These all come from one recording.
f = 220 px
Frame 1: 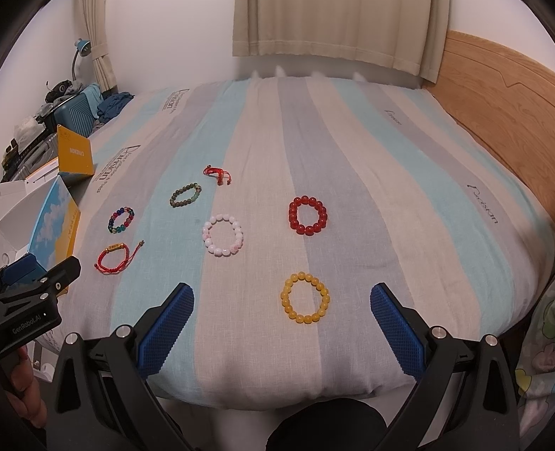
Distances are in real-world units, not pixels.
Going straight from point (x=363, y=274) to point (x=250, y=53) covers one hundred eleven centimetres.
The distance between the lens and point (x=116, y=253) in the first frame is thirty centimetres.
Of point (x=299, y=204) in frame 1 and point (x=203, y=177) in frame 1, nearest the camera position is point (x=299, y=204) in frame 1.
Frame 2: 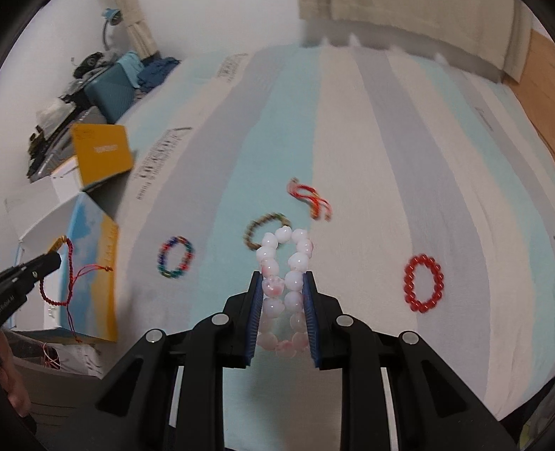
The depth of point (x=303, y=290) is eleven centimetres.
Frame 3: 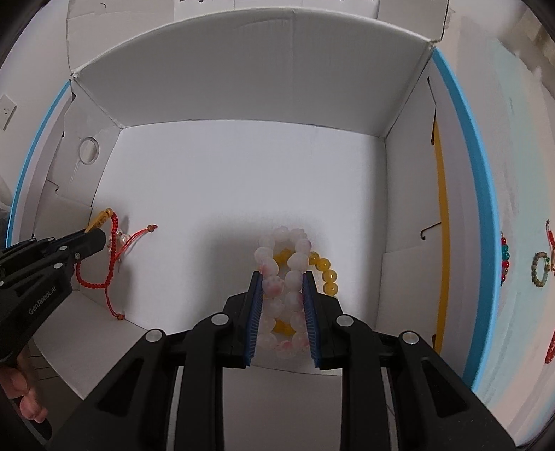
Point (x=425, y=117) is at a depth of ten centimetres.
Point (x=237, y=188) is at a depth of eighteen centimetres.
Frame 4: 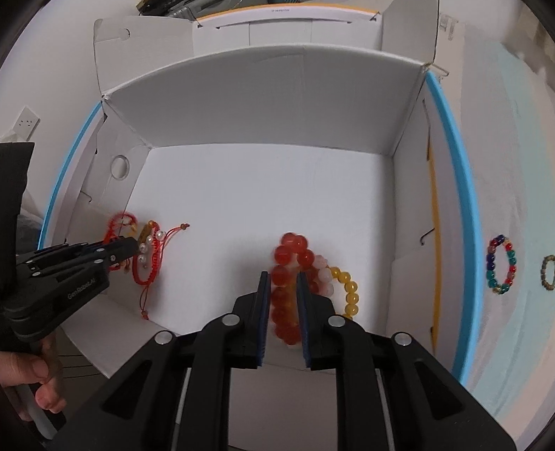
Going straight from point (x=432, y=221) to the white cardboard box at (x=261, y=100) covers seventeen centimetres.
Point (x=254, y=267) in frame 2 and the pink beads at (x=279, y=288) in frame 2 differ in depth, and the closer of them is the pink beads at (x=279, y=288) in frame 2.
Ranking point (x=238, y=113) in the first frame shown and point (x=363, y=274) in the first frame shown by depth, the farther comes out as point (x=238, y=113) in the first frame shown.
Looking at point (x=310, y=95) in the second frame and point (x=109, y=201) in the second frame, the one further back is point (x=310, y=95) in the second frame.
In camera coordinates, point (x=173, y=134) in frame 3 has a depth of twenty-one centimetres.
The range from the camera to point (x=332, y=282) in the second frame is twenty-six centimetres.
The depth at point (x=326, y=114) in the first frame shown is seventy-one centimetres.
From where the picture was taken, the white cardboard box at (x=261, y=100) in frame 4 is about eighteen centimetres away.
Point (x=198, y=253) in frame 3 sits seventeen centimetres from the camera.
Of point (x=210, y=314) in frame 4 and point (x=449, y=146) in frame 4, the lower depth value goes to point (x=449, y=146) in frame 4.
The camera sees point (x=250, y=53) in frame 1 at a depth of eighty-three centimetres.
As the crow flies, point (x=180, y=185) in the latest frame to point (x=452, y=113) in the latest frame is twenty-seven centimetres.
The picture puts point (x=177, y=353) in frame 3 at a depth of six centimetres.
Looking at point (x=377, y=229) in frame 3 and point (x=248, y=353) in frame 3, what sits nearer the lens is point (x=248, y=353) in frame 3.
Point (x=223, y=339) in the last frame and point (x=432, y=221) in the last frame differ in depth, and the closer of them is point (x=223, y=339) in the last frame.
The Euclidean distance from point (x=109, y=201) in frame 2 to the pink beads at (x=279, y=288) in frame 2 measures fifty centimetres.
